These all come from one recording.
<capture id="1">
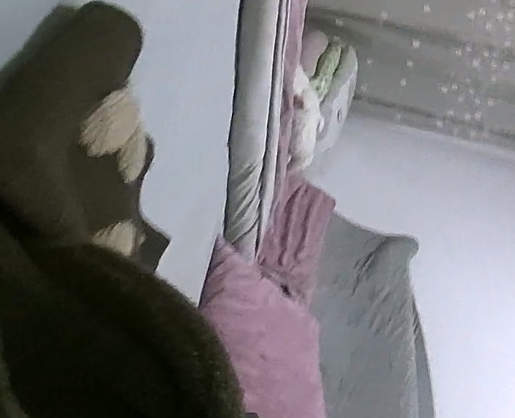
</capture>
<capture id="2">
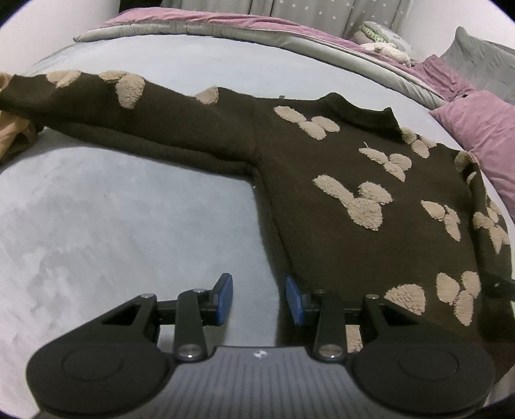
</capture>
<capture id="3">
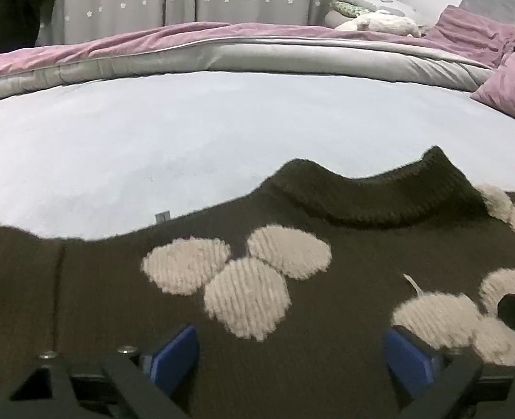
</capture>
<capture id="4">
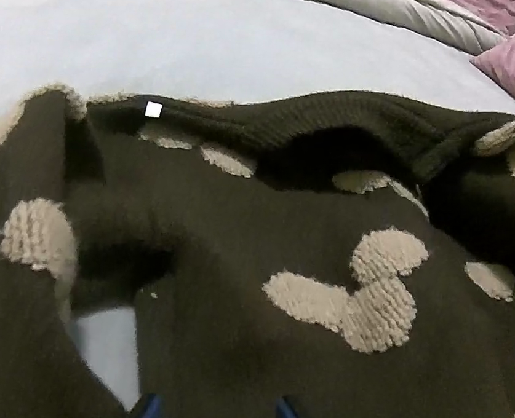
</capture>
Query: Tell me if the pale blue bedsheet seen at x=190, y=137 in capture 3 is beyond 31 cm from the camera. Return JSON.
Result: {"value": true}
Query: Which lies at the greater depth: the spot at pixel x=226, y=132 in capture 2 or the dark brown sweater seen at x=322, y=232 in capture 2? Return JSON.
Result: {"value": "spot at pixel x=226, y=132 in capture 2"}
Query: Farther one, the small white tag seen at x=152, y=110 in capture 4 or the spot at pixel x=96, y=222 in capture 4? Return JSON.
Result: {"value": "small white tag seen at x=152, y=110 in capture 4"}
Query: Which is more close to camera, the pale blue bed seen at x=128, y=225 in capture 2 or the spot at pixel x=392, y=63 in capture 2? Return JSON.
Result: {"value": "pale blue bed seen at x=128, y=225 in capture 2"}
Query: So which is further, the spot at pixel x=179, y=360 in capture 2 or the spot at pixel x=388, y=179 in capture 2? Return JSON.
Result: {"value": "spot at pixel x=388, y=179 in capture 2"}
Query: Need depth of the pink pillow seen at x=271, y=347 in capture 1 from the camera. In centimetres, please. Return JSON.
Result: {"value_cm": 106.8}
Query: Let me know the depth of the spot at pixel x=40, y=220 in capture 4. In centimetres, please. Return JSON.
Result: {"value_cm": 16.0}
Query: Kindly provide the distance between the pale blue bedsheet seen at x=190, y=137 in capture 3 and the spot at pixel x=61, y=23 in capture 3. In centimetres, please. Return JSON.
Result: {"value_cm": 229.4}
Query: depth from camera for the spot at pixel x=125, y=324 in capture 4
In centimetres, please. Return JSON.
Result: {"value_cm": 19.6}
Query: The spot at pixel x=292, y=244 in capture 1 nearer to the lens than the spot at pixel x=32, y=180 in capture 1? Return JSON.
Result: {"value": false}
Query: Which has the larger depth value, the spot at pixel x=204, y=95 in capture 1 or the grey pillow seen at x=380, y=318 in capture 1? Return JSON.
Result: {"value": "grey pillow seen at x=380, y=318 in capture 1"}
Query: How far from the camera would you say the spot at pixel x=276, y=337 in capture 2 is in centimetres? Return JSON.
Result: {"value_cm": 14.7}
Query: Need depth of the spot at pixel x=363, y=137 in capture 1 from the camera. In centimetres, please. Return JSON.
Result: {"value_cm": 263.1}
